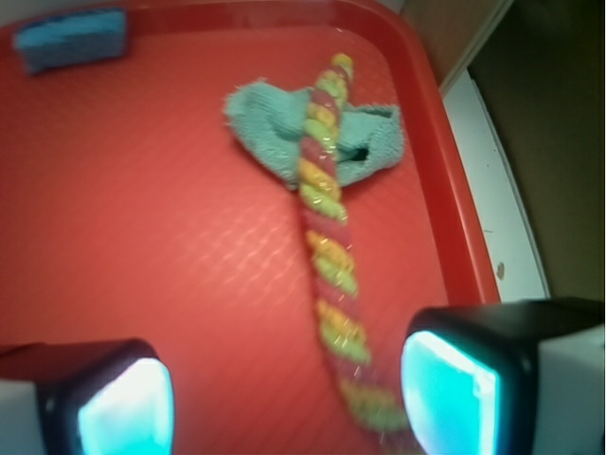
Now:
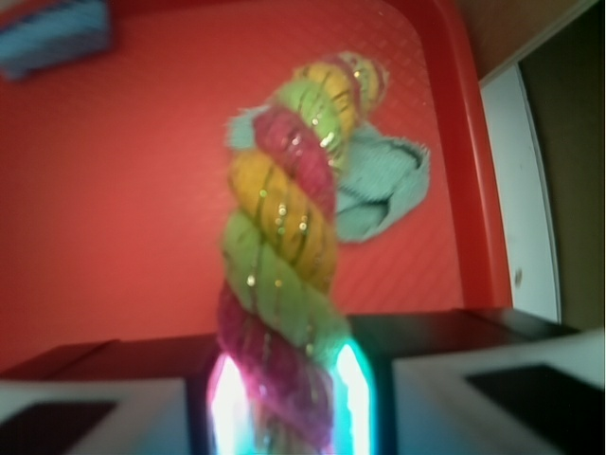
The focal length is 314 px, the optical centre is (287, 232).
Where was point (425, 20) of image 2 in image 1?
[390, 44]
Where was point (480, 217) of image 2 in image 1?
[449, 196]
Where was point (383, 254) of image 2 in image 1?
[358, 235]
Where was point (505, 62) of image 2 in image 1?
[456, 65]
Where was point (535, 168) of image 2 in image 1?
[502, 167]
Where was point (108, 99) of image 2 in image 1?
[112, 92]
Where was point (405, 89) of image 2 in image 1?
[374, 97]
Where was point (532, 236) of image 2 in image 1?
[508, 229]
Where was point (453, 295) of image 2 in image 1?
[432, 280]
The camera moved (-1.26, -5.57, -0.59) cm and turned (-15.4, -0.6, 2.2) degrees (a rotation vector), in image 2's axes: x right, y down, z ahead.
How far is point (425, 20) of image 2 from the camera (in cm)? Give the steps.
Same point in image 1: (390, 44)
Lens distortion: too large to triangulate
Estimated depth ~ 16.0 cm
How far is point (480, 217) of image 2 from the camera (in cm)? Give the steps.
Same point in image 1: (449, 196)
Lens distortion: small
Without the rotation = (449, 196) rotated by (15.4, 0.6, -2.2) degrees = (462, 98)
Disparity in y = 98 - 217 = -119 px
Pixels from centre = 98 - 232 = -134 px
Depth = (focal length * move down - pixels from centre * move ahead) / disparity = (314 * (-5.57) - (-134) * (-0.59)) / (-119) = (-1748.98 - 79.06) / (-119) = -1828.04 / (-119) = 15.4 cm
